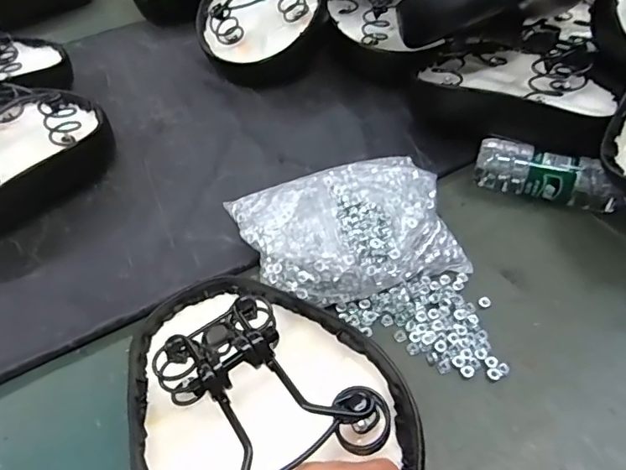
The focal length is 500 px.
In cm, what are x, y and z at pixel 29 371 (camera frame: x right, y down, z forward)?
(-29.0, 13.9, 51.1)

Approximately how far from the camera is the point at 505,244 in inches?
23.72

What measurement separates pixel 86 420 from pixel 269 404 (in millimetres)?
188

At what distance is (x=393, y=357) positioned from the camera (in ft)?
1.683

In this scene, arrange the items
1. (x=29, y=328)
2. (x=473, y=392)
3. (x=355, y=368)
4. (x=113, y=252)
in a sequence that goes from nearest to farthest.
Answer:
(x=355, y=368)
(x=473, y=392)
(x=29, y=328)
(x=113, y=252)

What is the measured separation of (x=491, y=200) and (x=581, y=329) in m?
0.206

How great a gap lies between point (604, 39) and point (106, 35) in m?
0.856

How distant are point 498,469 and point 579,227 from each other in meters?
0.328

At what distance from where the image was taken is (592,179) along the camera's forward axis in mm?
609

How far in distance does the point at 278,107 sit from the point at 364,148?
16.2cm

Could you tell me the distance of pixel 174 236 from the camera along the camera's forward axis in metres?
0.613

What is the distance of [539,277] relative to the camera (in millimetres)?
568

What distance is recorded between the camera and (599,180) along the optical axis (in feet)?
1.973

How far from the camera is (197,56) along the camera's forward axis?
0.892 metres

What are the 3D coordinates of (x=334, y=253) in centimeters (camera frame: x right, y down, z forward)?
(2.2, 2.0, 52.3)

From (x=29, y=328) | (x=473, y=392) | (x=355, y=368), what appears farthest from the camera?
(x=29, y=328)

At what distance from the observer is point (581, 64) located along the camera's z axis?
647 mm

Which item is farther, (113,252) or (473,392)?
(113,252)

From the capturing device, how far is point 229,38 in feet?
2.698

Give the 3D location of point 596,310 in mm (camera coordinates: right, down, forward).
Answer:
(299, 79, 529)

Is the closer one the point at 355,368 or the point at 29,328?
the point at 355,368

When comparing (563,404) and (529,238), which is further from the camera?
(529,238)

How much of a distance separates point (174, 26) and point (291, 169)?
50.1 cm
